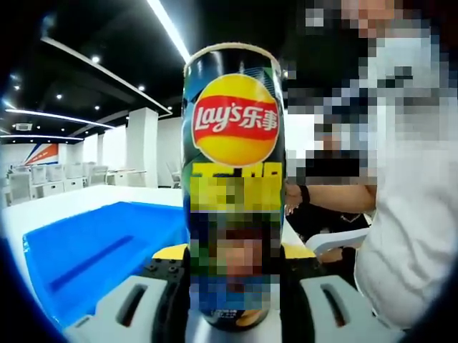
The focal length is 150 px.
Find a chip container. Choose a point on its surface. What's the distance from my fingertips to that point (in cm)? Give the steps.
Where the fingertips would meet: at (230, 232), depth ≈ 12.4 cm
Chip container: at (234, 179), depth ≈ 7.0 cm
Forward = object depth - fingertip depth = 7.0 - 12.4 = -5.4 cm
Right of the fingertips ≈ 0.3 cm
Down from the fingertips ≈ -4.8 cm
Straight-line distance = sqrt(forward^2 + right^2 + down^2) = sqrt((-5.4)^2 + 0.3^2 + (-4.8)^2) = 7.2 cm
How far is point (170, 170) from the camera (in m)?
2.405
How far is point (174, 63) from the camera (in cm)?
221.6
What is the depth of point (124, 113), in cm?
367.3
